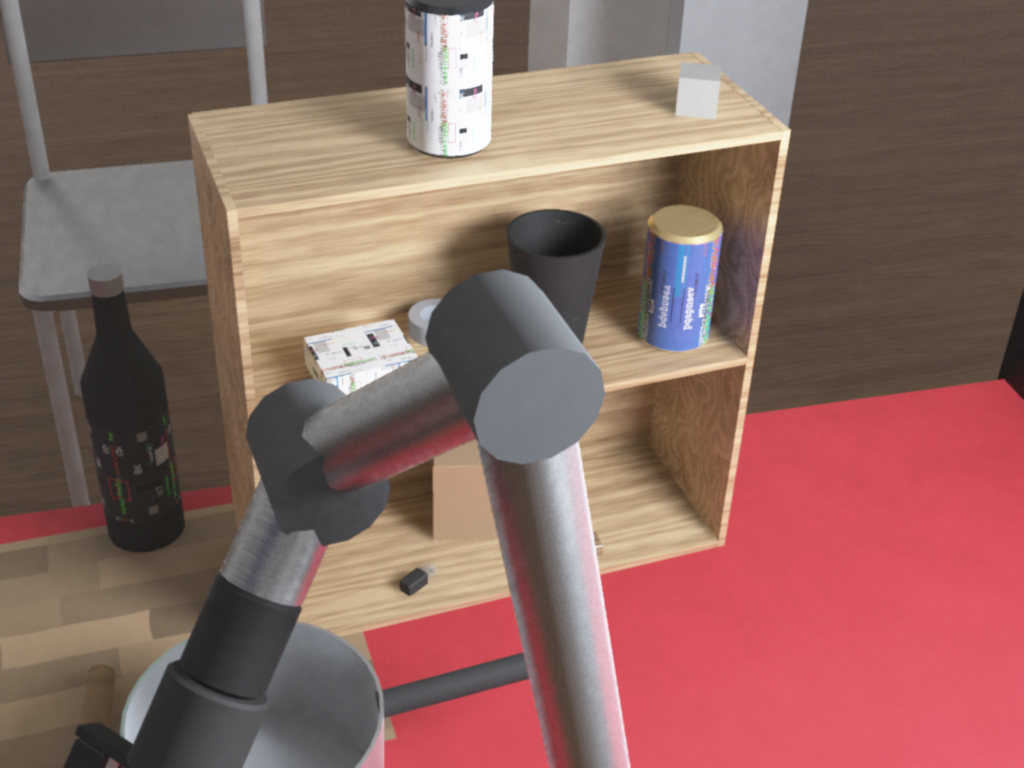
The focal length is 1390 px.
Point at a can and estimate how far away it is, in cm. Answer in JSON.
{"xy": [679, 278], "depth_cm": 122.3}
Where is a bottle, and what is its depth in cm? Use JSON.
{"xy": [129, 425], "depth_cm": 128.6}
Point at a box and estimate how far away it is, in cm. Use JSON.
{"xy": [461, 496], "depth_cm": 136.1}
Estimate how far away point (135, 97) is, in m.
3.74
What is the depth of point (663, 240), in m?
1.21
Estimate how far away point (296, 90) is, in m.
3.81
